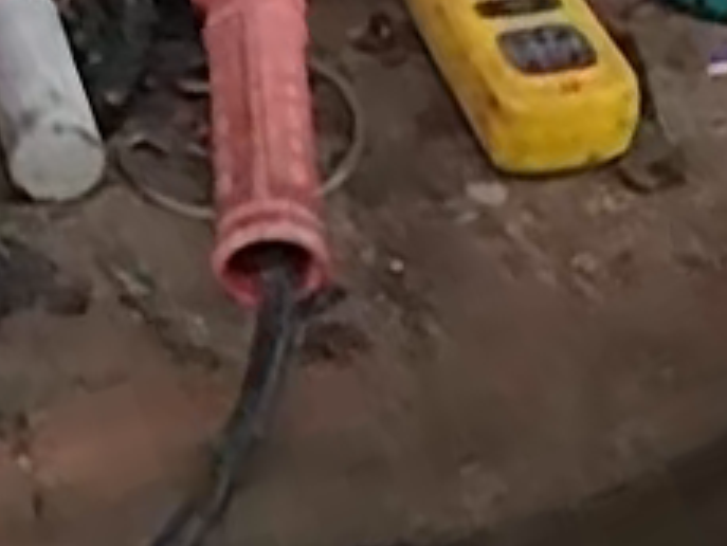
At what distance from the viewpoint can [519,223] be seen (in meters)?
0.670

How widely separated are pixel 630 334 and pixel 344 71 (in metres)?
0.183

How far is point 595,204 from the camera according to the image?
0.673 meters

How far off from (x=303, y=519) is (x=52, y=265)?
0.427ft

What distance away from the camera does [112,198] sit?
68.5 cm

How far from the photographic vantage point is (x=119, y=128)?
711mm

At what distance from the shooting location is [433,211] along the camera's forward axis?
26.80 inches

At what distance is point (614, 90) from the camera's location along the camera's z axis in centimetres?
66.8

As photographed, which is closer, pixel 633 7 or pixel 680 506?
pixel 680 506

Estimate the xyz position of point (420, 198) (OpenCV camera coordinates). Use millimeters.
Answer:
(21, -27, 686)

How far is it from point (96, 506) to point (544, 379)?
0.524 ft

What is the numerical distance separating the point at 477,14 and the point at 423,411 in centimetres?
16.2

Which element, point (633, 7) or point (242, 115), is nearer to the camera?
point (242, 115)

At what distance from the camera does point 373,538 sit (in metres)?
0.629

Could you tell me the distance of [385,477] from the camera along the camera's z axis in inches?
24.78

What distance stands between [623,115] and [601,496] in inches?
5.44

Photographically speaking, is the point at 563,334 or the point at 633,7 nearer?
the point at 563,334

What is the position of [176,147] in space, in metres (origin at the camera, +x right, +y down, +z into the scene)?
(-0.071, -0.047, 0.707)

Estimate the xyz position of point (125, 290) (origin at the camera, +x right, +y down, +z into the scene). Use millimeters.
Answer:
(-84, 6, 656)

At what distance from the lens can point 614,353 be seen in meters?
0.646
